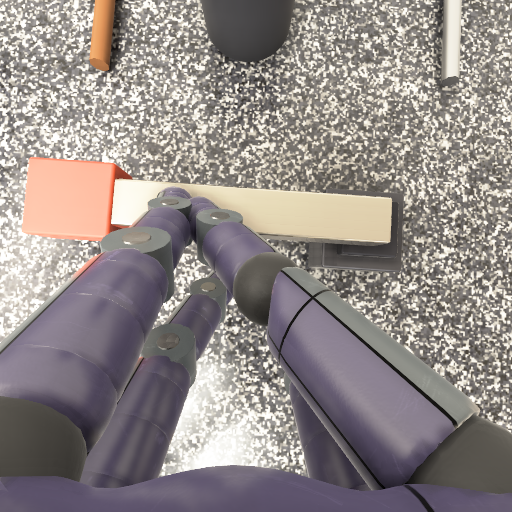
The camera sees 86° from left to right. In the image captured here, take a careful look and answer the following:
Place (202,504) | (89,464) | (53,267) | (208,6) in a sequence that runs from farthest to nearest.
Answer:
(53,267)
(208,6)
(89,464)
(202,504)

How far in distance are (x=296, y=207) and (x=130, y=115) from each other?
7.77 inches

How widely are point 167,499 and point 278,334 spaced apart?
40 mm

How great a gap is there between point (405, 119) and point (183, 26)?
0.751 ft

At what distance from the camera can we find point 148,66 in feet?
0.840

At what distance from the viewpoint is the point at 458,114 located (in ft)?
0.854

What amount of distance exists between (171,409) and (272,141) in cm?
23.3

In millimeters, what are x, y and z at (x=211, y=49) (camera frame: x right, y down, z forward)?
(-42, -196, 258)

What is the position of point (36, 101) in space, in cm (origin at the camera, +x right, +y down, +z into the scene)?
(-20.4, -14.3, 25.2)

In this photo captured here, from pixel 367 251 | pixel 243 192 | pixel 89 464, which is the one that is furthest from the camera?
pixel 367 251

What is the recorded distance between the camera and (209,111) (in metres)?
0.255

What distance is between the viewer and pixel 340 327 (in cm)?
5.7

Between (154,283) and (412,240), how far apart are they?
25.1 cm

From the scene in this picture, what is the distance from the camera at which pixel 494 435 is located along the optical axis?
0.040 meters

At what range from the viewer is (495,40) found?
26.5 centimetres

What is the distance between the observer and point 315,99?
0.258 meters

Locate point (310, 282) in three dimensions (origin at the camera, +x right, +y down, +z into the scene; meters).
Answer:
(0.014, 0.007, 0.071)

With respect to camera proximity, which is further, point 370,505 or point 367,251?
point 367,251

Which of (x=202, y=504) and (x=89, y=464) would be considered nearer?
(x=202, y=504)

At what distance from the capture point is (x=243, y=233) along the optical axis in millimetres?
98

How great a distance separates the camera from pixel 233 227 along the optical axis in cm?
10.1

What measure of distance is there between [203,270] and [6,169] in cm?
20.3
